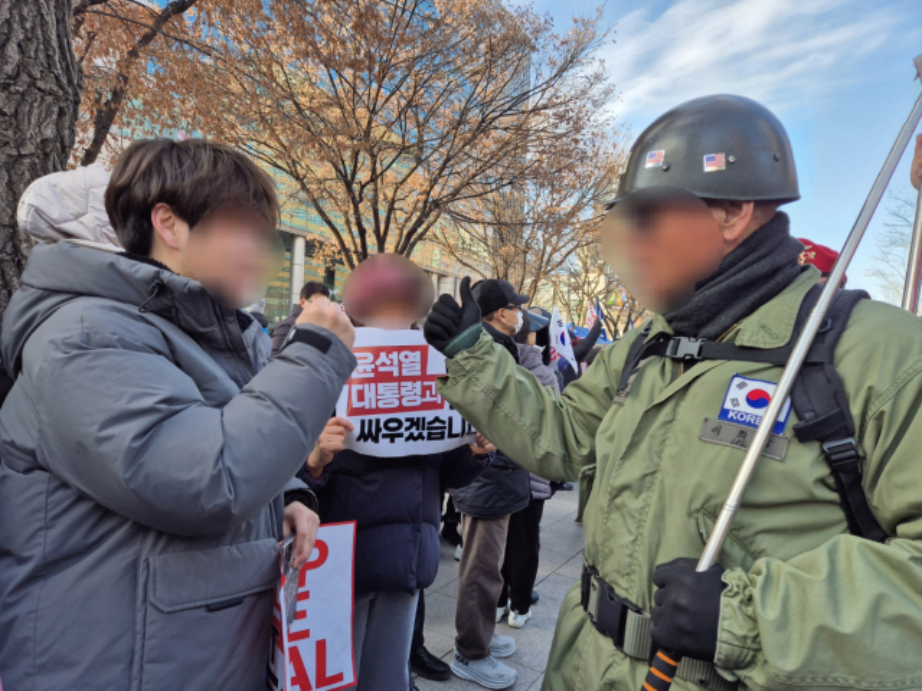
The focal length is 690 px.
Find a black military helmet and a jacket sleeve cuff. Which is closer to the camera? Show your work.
Black military helmet: pixel (715, 153), depth ≈ 116.8 cm
Jacket sleeve cuff: pixel (738, 625), depth ≈ 89.6 cm
Compare the depths: 89.6 < 116.8
Closer to the camera: jacket sleeve cuff
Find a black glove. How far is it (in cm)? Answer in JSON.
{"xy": [687, 609], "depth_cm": 92.4}
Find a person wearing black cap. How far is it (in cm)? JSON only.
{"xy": [540, 493], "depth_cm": 285.7}
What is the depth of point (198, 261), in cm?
117.0
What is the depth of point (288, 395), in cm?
101.3
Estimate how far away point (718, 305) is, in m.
1.11
